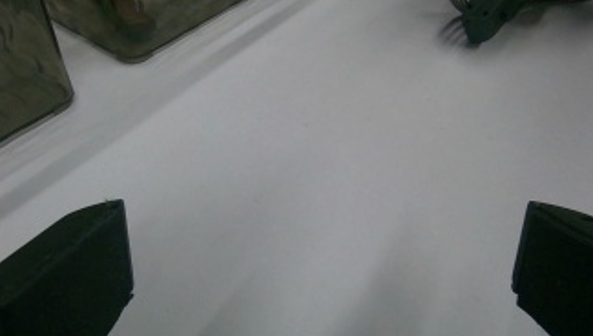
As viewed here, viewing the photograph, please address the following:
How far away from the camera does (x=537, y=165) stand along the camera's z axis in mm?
200

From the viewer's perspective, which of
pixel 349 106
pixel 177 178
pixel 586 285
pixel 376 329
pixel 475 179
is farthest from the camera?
pixel 349 106

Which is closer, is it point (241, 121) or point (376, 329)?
point (376, 329)

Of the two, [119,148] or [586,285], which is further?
[119,148]

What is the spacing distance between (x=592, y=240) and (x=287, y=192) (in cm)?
11.2

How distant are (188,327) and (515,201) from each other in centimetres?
15.1

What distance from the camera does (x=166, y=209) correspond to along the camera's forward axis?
0.505ft

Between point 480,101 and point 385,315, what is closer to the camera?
point 385,315

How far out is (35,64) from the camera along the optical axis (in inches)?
6.10

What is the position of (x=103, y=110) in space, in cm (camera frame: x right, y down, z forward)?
(-9.0, -2.7, 18.3)

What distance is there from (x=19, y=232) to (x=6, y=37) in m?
0.070

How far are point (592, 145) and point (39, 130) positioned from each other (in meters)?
0.275

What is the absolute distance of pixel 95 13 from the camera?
0.188m

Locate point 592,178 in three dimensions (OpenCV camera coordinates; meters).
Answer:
(0.148, 0.005, 0.200)

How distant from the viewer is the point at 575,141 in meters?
0.218

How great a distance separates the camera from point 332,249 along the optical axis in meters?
0.153

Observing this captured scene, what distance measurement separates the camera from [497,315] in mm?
144

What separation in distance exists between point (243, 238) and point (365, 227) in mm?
50

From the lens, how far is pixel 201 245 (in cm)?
14.6

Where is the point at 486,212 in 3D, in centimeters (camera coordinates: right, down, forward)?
(8.4, 2.0, 17.6)

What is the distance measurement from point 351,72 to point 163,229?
0.140 metres

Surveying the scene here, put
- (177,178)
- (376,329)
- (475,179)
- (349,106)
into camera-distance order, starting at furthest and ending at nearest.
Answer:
1. (349,106)
2. (475,179)
3. (177,178)
4. (376,329)

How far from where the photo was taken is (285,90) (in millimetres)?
212
